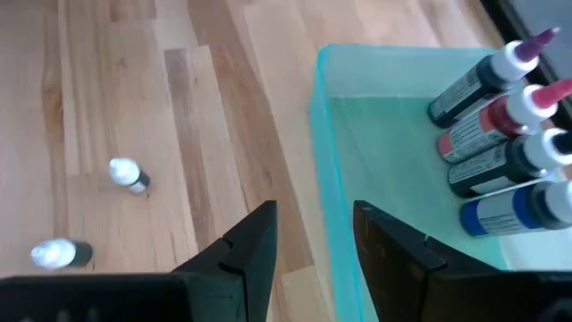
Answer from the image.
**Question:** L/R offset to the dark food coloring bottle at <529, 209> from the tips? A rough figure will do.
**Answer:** right by 164 mm

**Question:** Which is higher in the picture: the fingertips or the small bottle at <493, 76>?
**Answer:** the small bottle at <493, 76>

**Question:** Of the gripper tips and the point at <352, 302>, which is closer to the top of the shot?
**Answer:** the gripper tips

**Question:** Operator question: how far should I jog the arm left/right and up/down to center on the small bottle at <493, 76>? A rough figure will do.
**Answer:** right by 157 mm; up by 38 mm

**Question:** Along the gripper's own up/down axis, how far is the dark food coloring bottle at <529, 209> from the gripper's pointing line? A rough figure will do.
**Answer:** down by 51 mm

